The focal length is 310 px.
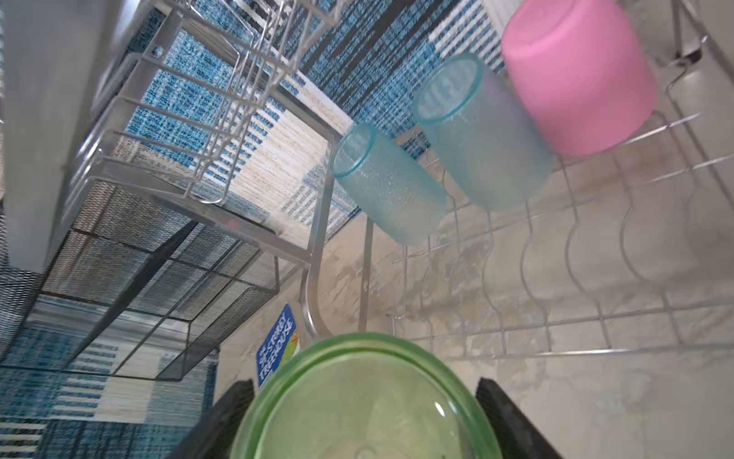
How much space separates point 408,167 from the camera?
298 millimetres

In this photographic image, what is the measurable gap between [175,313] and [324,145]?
1.590ft

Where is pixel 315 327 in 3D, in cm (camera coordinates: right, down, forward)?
(-4.7, 8.3, 27.6)

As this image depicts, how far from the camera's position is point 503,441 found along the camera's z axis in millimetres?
68

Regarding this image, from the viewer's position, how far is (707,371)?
0.200 metres

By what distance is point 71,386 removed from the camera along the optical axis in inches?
21.94

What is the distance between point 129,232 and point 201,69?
30.4 cm

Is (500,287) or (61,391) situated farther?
(61,391)

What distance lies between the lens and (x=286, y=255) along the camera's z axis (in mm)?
281

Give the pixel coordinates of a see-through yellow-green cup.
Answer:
[365, 431]

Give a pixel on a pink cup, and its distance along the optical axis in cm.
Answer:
(578, 63), 19.6 cm

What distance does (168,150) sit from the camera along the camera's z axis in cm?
43.4

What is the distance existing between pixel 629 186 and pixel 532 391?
0.609ft

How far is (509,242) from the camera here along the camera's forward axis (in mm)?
326

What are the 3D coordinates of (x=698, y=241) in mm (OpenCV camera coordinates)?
(241, 8, 227)

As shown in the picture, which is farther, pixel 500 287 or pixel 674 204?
pixel 500 287

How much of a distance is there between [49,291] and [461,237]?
69.6 centimetres

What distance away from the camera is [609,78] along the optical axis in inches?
7.98

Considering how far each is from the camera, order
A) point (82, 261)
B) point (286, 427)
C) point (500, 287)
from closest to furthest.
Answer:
point (286, 427) < point (500, 287) < point (82, 261)
